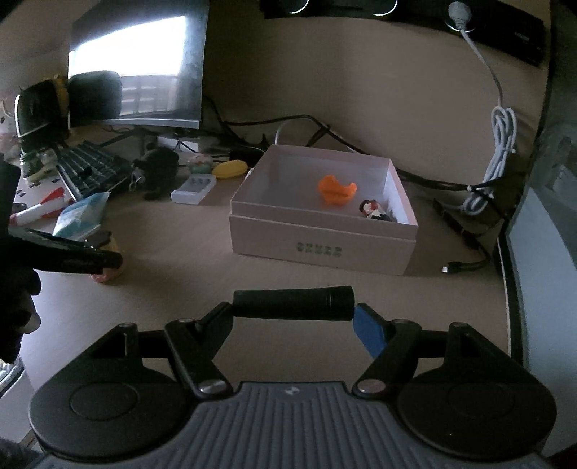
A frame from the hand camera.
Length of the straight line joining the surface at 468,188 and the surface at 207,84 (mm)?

approx 588 mm

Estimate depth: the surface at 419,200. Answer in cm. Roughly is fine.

Its depth is about 43 cm.

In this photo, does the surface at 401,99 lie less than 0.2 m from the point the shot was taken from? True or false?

false

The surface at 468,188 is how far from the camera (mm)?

The surface at 468,188 sits about 353 mm away.

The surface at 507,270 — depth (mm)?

Approximately 265 mm.

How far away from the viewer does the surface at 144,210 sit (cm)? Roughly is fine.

It's about 38 cm away.

